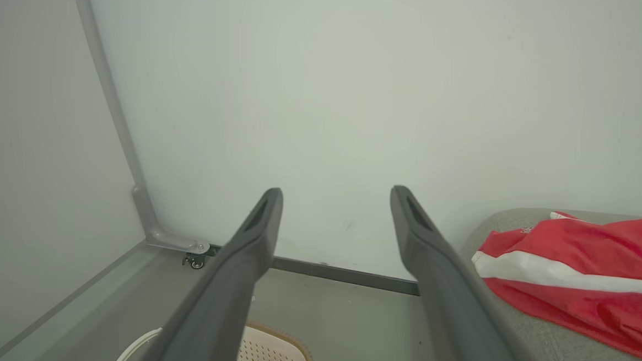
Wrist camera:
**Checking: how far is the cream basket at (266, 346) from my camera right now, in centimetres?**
About 42.6cm from the camera.

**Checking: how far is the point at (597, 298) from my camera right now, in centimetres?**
About 23.8cm from the camera.

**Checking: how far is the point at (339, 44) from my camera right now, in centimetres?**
About 50.2cm from the camera.

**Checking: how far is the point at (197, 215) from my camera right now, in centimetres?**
About 67.7cm from the camera.

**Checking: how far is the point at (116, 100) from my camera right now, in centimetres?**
About 62.3cm from the camera.

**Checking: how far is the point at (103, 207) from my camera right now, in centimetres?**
About 67.7cm from the camera.

